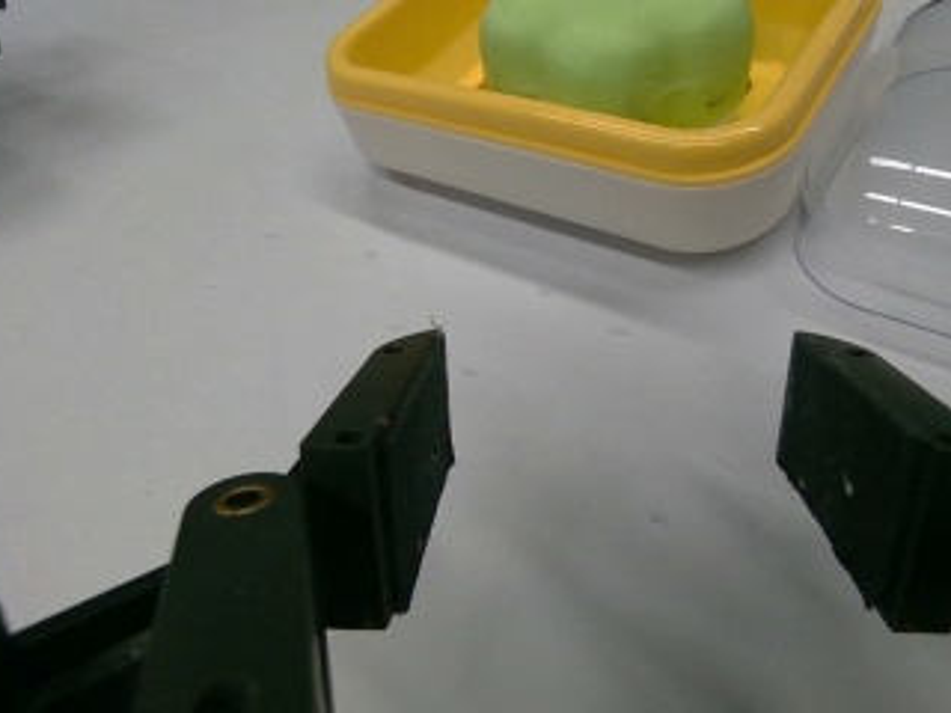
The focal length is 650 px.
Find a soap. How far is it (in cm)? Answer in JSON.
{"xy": [643, 60], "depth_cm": 13.8}
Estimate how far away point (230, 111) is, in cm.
24.0
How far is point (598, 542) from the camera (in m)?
0.119
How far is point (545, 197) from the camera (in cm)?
15.4
